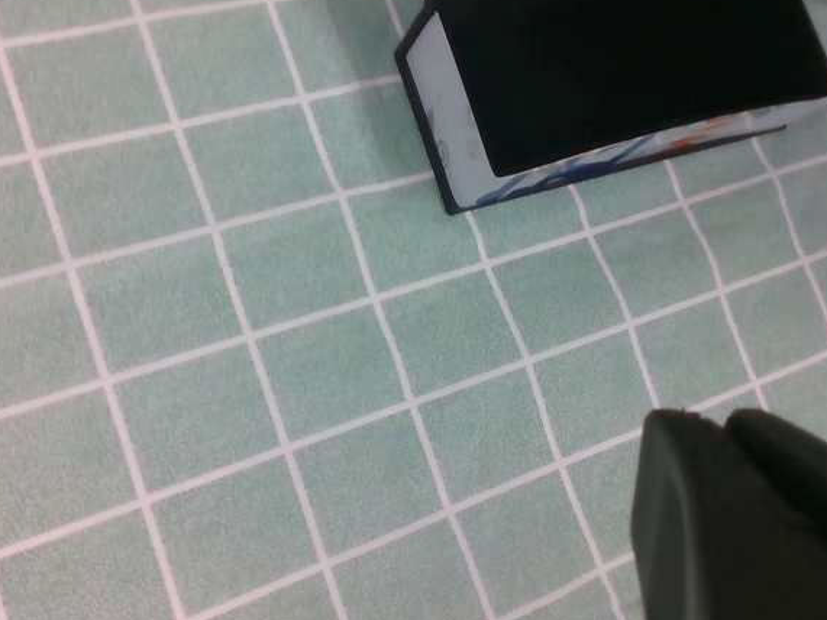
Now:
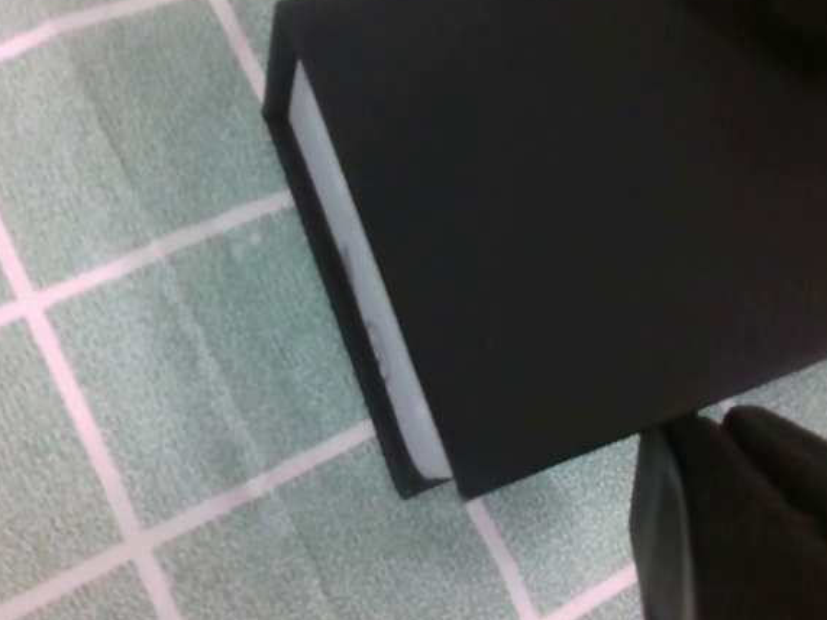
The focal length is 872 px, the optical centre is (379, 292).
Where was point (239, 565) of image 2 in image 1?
[374, 227]
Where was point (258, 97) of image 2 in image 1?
[399, 35]
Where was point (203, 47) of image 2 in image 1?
[377, 7]
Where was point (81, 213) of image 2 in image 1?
[320, 71]
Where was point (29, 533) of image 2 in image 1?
[292, 195]
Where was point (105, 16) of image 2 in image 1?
out of view
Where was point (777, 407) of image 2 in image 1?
[609, 215]
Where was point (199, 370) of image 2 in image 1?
[364, 146]
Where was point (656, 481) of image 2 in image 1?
on the gripper
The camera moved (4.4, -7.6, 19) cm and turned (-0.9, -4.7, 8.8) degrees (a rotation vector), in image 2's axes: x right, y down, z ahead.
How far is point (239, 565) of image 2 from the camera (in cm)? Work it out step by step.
In image 1: (374, 227)
Lens distortion: small
Without the rotation = (374, 227) rotated by (0.9, 4.7, -8.8) degrees = (434, 209)
Disparity in y = 209 - 565 = -356 px
Pixels from centre = 209 - 292 = -83 px
Depth = (focal length × move down - pixels from centre × move ahead) / disparity = (872 × (-7.6) - (-83) × 19) / (-356) = (-6627.2 - (-1577)) / (-356) = -5050.2 / (-356) = 14.2 cm
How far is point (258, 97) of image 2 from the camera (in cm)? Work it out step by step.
In image 1: (399, 35)
Lens distortion: small
Without the rotation = (399, 35) rotated by (0.9, 4.7, -8.8) degrees = (430, 14)
Disparity in x = 430 - 258 = 172 px
Pixels from centre = 430 - 379 = 51 px
Depth = (focal length × move right - pixels from centre × move ahead) / disparity = (872 × 4.4 - 51 × 19) / 172 = (3836.8 - 969) / 172 = 2867.8 / 172 = 16.7 cm
